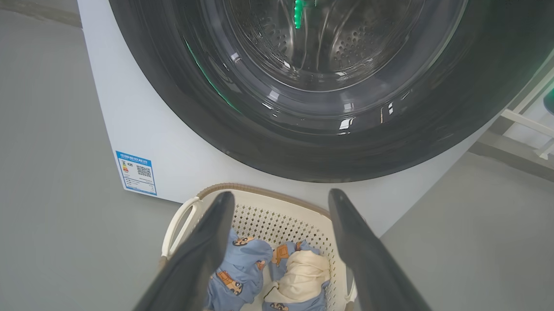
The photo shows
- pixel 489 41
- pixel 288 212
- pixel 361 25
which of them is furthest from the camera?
pixel 288 212

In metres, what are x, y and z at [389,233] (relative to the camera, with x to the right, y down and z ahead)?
(0.295, 0.206, 0.622)

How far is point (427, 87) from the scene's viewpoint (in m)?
0.283

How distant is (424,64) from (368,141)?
0.378 ft

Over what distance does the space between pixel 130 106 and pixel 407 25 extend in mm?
402

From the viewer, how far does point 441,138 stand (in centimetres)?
29.6

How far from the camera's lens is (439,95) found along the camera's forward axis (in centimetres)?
27.9

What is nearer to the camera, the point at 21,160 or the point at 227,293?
the point at 227,293

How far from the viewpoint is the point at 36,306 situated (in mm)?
350

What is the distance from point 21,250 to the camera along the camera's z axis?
1.302 feet

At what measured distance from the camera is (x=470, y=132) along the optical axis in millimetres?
282

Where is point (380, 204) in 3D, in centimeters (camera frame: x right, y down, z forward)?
(20.1, 9.7, 46.1)

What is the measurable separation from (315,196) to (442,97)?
0.271 meters

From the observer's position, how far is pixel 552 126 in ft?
3.571

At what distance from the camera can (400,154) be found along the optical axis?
1.060ft

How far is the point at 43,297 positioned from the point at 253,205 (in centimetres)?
35.0

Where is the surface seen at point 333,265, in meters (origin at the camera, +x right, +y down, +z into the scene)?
(0.101, 0.198, 0.429)

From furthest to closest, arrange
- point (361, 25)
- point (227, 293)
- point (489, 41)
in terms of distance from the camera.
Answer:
point (227, 293) → point (361, 25) → point (489, 41)

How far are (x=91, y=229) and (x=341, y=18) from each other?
0.551 metres

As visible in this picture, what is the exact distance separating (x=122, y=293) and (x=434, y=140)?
20.64 inches

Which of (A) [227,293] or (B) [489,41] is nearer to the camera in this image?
(B) [489,41]

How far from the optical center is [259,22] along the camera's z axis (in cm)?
31.0
